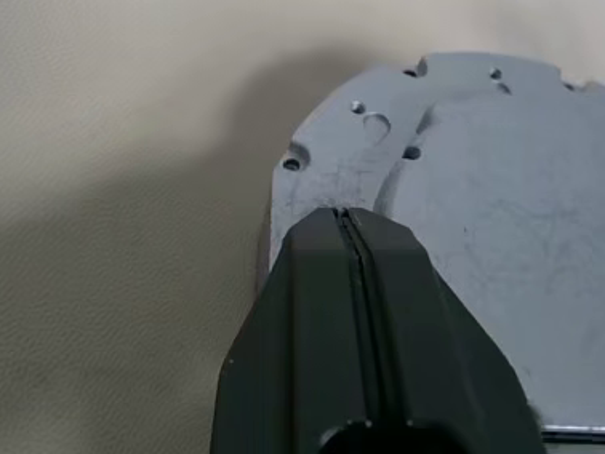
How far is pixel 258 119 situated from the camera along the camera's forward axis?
0.473 feet

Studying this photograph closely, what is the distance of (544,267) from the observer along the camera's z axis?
10.6 centimetres

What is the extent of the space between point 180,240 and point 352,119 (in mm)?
41

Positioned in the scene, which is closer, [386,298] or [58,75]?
[386,298]

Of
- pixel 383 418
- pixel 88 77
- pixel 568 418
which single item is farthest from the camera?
pixel 88 77

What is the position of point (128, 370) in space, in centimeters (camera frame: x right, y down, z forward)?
(-3.0, 2.5, 11.2)

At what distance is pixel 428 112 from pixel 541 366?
4.8 cm

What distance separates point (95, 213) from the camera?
0.12 metres

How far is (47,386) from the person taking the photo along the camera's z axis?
104 millimetres

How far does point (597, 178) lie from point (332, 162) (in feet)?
0.17

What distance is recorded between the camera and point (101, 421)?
0.11 metres

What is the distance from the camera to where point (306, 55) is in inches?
6.25

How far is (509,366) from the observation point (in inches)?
2.59

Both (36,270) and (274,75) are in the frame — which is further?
(274,75)

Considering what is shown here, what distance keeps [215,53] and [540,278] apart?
0.277ft

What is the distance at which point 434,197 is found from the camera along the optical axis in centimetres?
10.8

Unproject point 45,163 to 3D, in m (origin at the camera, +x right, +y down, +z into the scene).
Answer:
(-0.047, -0.012, 0.114)

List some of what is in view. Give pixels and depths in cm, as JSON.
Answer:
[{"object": "lid", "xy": [557, 253], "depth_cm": 10.8}]
